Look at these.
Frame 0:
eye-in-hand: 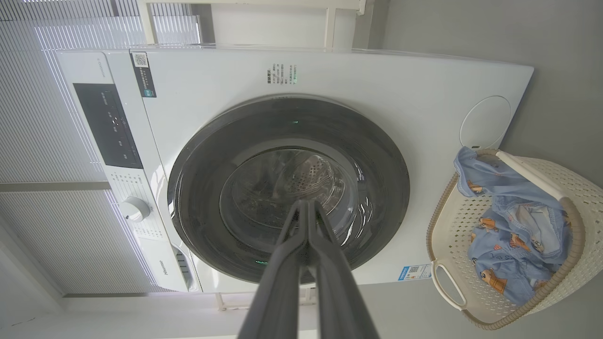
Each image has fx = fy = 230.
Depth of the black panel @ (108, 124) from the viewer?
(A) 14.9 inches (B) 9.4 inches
A
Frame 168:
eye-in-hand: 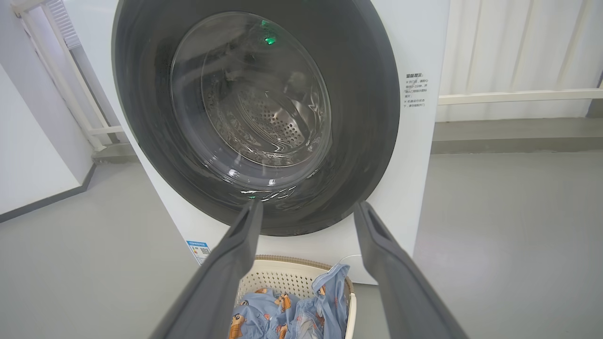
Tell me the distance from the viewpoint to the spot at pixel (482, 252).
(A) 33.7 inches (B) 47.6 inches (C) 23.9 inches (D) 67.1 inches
C
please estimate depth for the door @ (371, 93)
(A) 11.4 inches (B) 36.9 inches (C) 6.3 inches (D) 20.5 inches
A
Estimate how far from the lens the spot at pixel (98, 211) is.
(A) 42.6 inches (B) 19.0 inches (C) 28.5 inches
A
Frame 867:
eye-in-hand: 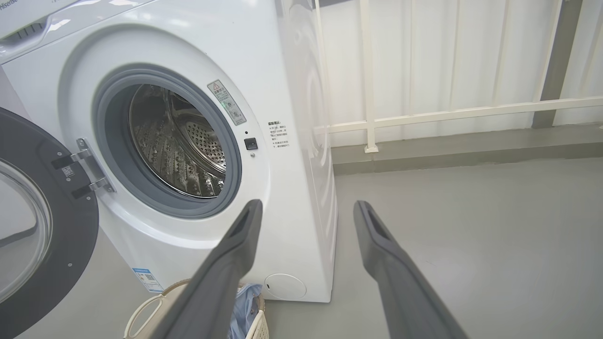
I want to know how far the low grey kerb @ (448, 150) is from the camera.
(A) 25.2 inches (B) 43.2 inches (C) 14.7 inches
B
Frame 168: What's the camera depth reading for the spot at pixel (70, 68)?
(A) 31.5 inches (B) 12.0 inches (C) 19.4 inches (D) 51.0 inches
D
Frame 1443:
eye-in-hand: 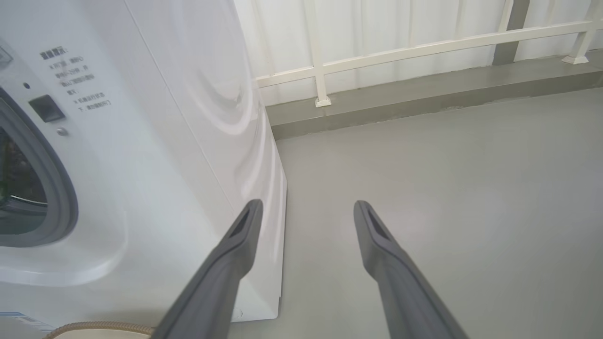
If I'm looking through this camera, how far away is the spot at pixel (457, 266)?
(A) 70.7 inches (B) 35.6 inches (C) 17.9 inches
C
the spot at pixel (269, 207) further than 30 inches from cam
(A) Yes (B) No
B
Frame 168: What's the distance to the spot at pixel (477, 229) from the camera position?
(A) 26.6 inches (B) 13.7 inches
A
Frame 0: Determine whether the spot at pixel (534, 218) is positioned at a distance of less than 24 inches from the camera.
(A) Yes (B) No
A
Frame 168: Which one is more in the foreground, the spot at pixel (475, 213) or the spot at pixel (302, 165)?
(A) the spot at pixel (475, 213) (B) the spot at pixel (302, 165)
B
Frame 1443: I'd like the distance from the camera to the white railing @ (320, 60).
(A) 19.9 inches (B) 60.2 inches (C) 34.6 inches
C
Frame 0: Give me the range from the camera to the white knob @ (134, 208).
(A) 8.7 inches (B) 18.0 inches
B
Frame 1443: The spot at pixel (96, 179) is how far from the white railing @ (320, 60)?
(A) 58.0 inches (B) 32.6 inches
B
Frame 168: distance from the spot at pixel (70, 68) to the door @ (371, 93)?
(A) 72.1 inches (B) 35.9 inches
A
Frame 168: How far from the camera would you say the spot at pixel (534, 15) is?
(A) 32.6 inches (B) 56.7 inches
A
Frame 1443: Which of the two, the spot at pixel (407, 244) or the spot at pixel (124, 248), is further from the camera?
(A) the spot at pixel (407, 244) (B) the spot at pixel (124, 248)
A
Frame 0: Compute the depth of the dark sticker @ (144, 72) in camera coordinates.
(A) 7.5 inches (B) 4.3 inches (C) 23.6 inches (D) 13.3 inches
D
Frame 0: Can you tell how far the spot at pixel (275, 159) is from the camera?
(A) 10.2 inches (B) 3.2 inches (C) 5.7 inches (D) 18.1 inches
D
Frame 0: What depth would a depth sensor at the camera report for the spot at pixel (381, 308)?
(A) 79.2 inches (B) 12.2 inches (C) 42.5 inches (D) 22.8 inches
C
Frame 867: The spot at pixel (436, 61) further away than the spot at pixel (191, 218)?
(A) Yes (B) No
A
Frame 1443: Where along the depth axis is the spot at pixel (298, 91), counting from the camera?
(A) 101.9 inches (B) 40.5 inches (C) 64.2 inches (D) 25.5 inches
B
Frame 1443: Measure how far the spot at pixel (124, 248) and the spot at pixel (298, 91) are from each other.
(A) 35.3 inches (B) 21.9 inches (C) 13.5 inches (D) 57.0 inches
A
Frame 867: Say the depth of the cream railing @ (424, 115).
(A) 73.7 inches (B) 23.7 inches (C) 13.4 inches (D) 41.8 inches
D
